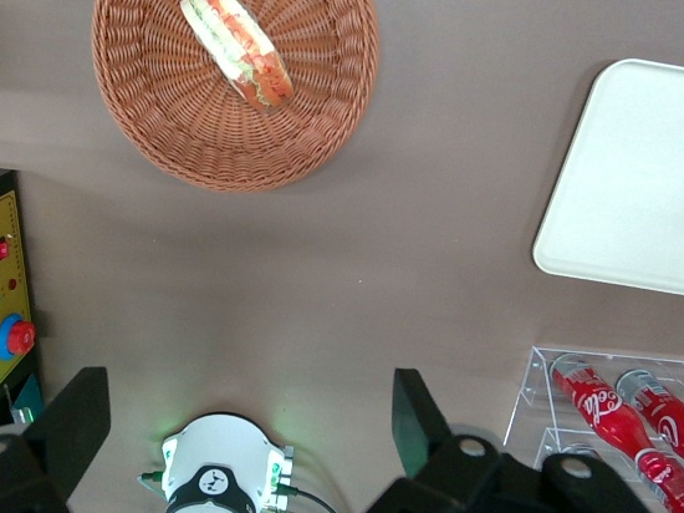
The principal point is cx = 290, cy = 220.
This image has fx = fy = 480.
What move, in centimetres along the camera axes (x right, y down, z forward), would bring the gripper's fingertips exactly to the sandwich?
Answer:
(-3.7, -21.8, 27.5)
